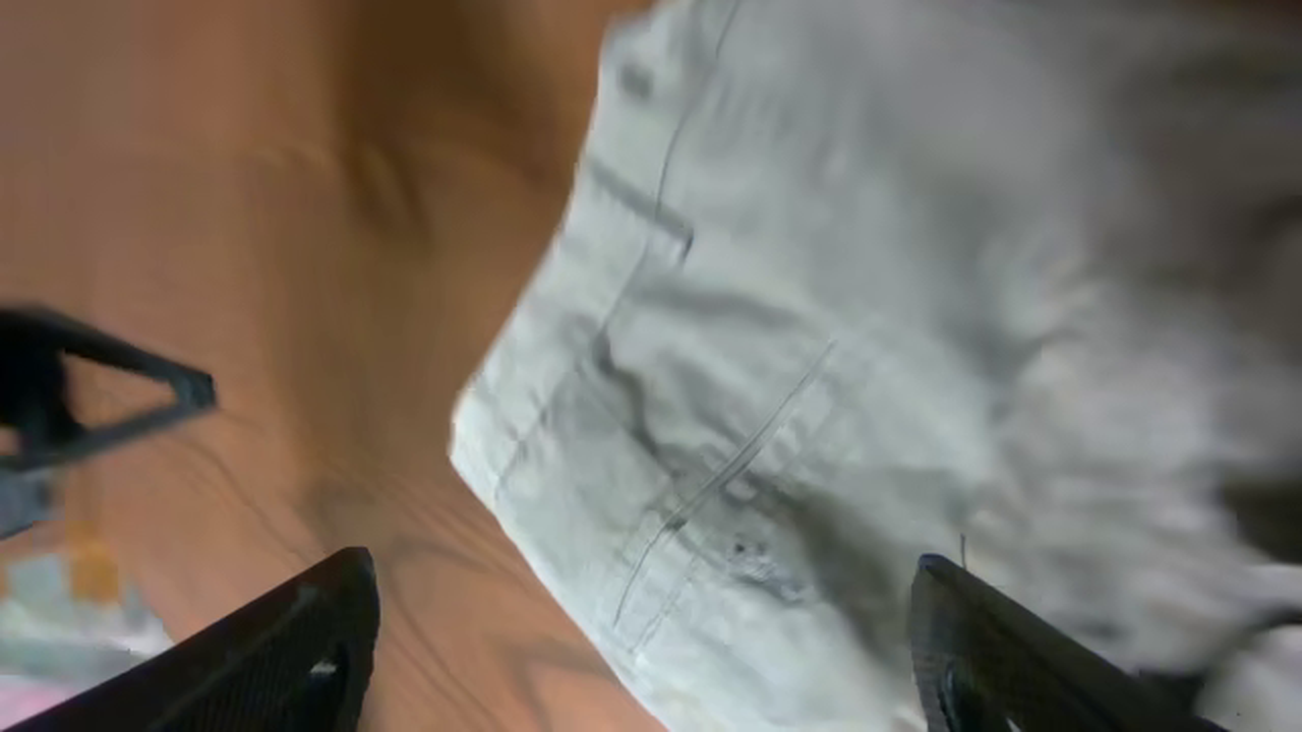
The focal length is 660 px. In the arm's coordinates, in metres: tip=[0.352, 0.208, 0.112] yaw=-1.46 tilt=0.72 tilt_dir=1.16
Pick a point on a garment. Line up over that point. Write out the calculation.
Garment: at (898, 334)
Spot straight below the gripper: (880, 467)
Offset right in the image ≈ 0.003 m
Offset up in the image ≈ 0.036 m
Image right, in the arm's axes = (cos(yaw), sin(yaw)) = (cos(-1.46), sin(-1.46)) = (0.111, -0.994)
Image up, in the arm's axes = (-sin(yaw), cos(yaw)) = (0.994, 0.111)
Move = offset right × image right + offset up × image up = 0.003 × (0.111, -0.994) + 0.036 × (0.994, 0.111) = (0.036, 0.001) m
Goal = tip + move = (0.352, 0.208) + (0.036, 0.001) = (0.388, 0.209) m
Length of the move = √(0.036² + 0.001²) = 0.036 m
Lined up already (within 0.02 m)? 0.036 ≥ 0.02, so no
